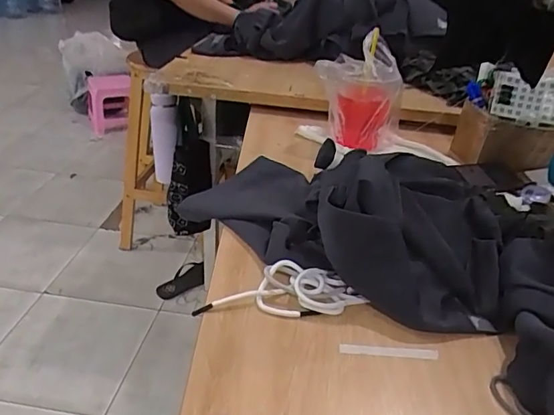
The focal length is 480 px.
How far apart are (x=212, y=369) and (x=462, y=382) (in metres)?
0.236

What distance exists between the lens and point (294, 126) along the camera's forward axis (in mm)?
973

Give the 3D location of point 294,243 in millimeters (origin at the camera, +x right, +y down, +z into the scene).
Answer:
(21, 44, 584)

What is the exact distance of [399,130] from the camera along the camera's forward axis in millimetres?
978

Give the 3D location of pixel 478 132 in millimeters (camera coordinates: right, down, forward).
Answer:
(356, -132, 855)

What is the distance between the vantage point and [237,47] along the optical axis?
4.136 feet

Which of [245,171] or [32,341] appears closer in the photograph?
[245,171]

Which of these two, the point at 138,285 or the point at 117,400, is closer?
the point at 117,400

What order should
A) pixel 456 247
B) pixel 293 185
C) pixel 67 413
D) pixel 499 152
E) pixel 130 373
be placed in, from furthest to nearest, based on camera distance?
pixel 130 373
pixel 67 413
pixel 499 152
pixel 293 185
pixel 456 247

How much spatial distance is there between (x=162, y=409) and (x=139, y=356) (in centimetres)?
22.6

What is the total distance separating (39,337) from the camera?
1.467 meters

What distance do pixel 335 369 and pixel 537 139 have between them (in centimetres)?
58.5

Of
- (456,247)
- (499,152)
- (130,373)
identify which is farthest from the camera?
(130,373)

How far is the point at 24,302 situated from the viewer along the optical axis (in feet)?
5.138

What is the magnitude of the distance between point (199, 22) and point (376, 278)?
1.083 meters

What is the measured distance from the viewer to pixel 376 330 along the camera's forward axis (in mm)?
510

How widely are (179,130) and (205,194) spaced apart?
0.660 m

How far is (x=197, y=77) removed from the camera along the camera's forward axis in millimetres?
1076

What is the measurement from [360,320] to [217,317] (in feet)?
0.506

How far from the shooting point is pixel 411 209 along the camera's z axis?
0.554 meters

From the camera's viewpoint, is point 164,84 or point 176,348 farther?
point 176,348

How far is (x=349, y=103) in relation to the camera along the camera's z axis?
851mm

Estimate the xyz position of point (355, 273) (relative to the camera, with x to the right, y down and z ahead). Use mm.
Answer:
(86, 72, 529)
